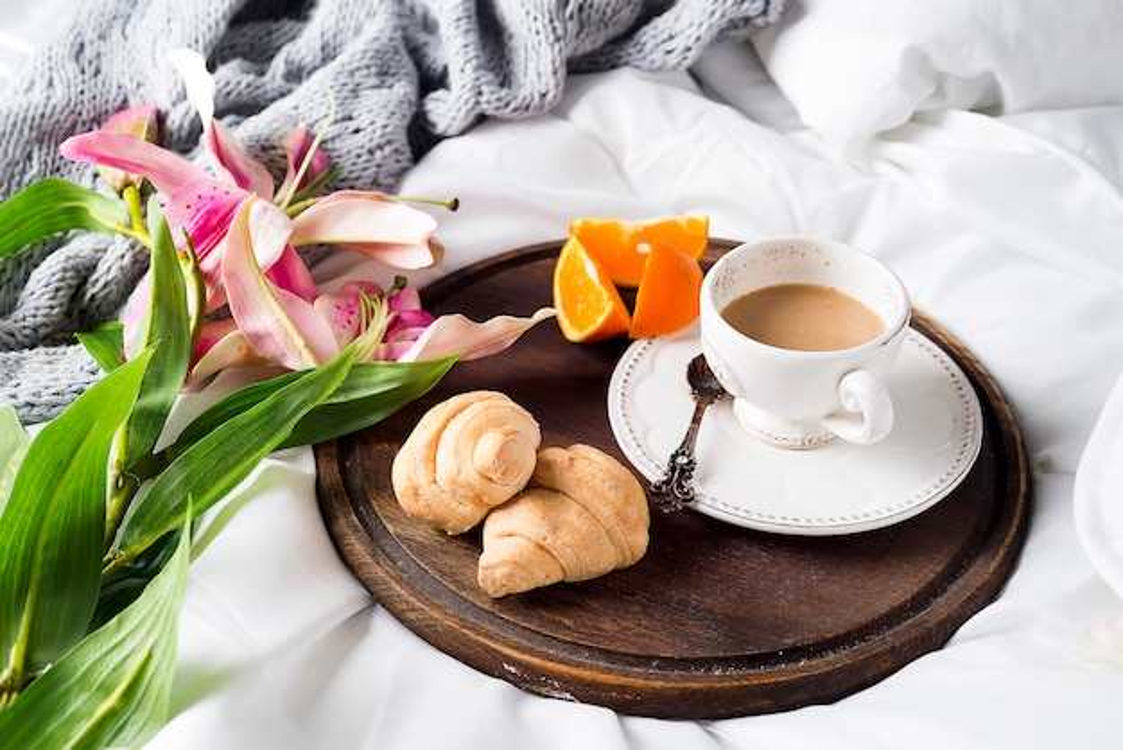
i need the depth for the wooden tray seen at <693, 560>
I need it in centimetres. 71.0 cm from the camera.
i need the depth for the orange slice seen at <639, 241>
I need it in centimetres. 83.9 cm from the camera.
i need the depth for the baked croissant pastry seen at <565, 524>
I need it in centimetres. 68.5 cm from the camera.
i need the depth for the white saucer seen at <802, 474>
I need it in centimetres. 73.7 cm from the camera.
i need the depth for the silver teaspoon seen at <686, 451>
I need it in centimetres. 73.7 cm from the camera.
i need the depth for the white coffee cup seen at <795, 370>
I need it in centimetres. 70.6 cm from the camera.
